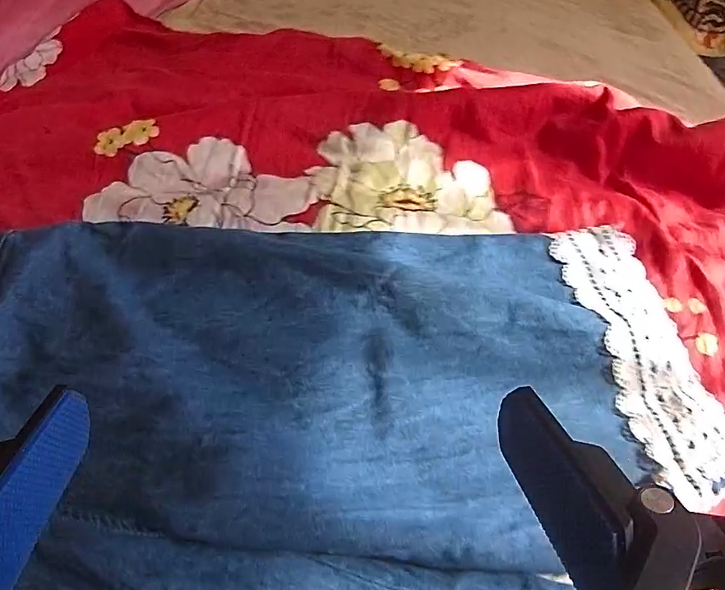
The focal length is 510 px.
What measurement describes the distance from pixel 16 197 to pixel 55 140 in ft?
0.185

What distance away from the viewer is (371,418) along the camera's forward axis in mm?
232

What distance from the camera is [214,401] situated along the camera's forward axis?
21.9 centimetres

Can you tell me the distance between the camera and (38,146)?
1.036 ft

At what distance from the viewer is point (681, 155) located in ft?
1.207

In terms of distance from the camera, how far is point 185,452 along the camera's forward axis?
7.73 inches

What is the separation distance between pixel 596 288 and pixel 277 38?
1.221 feet

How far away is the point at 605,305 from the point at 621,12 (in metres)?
0.851

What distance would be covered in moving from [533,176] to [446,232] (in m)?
0.107

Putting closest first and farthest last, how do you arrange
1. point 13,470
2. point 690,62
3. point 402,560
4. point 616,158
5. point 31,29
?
point 13,470, point 402,560, point 616,158, point 31,29, point 690,62

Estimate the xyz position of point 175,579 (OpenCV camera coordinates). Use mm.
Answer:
(-69, 114, 167)

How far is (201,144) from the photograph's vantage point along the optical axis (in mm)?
337

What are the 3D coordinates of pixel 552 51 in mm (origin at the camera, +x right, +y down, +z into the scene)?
(272, -323, 602)

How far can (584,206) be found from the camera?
35.5 cm

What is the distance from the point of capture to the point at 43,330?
23.2 centimetres

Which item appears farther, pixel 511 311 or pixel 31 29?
pixel 31 29

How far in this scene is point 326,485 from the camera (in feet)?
0.655

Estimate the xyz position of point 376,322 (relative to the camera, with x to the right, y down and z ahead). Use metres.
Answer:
(0.007, 0.015, 0.265)

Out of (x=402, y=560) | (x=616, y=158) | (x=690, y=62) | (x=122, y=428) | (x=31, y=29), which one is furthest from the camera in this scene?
(x=690, y=62)

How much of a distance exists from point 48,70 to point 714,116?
0.878m

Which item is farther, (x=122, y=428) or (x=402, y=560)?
(x=122, y=428)

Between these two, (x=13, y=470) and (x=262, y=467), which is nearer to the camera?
(x=13, y=470)

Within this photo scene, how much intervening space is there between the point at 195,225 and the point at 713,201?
0.435 metres
